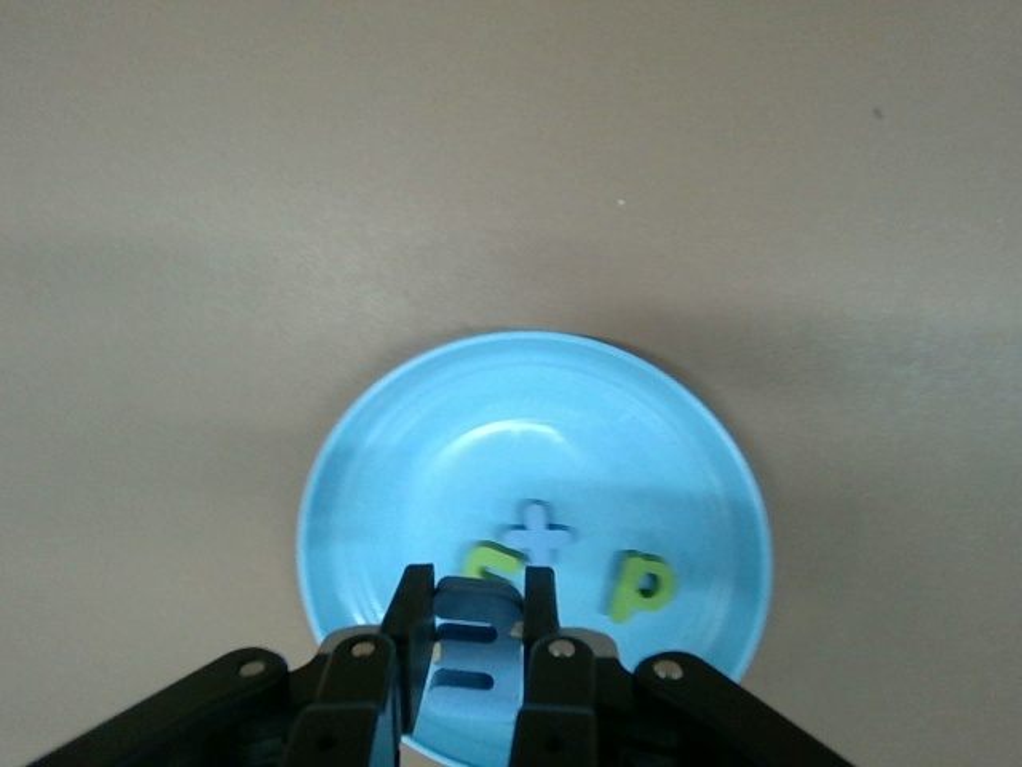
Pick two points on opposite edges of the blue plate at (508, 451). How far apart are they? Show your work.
Real span ≈ 19.0 cm
Opposite edges: (310, 474), (766, 516)
Span in the image = √((766 - 310)² + (516 - 474)²) = 458 px
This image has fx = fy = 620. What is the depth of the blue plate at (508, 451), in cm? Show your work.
Depth = focal length · real span / span in the image = 620 · 19.0 / 458 = 25.7 cm
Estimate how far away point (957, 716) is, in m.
0.28
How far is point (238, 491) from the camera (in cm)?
29.7
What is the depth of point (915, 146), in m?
0.25
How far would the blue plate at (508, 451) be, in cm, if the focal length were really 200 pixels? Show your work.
Depth = focal length · real span / span in the image = 200 · 19.0 / 458 = 8.3 cm
